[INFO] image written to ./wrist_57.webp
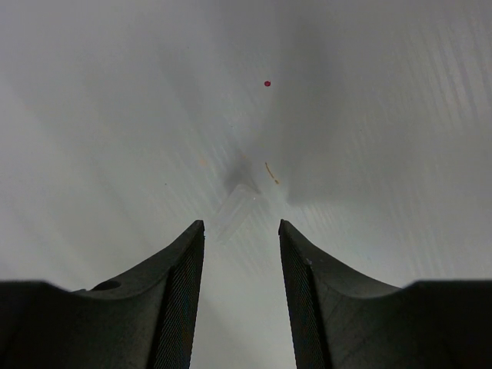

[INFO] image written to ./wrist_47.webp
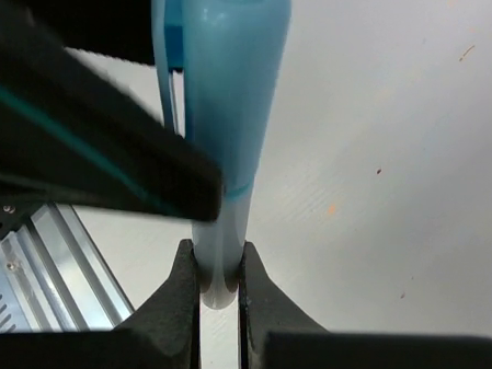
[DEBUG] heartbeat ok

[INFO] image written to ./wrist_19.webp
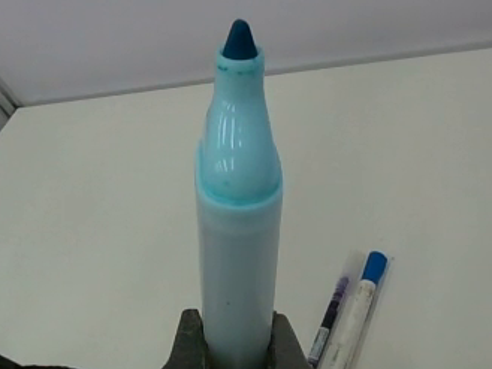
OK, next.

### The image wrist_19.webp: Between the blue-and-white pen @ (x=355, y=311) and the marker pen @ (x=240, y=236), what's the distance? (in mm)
It comes to 408 millimeters.

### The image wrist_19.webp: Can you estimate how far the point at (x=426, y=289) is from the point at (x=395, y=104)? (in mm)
About 251 millimeters apart.

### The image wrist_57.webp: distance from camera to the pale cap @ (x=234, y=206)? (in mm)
The depth is 173 millimeters.

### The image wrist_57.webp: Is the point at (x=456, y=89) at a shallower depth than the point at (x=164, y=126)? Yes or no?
Yes.

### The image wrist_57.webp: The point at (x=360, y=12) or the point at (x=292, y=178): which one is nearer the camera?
That's the point at (x=360, y=12).

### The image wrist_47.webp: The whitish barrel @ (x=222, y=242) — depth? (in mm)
The camera is 104 millimeters from the whitish barrel @ (x=222, y=242).

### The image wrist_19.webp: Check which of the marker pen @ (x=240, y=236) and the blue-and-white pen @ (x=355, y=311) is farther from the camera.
The blue-and-white pen is further away.

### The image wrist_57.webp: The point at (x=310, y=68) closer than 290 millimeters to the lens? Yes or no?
Yes.

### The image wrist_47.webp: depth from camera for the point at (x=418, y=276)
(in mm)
Depth: 268 millimeters.

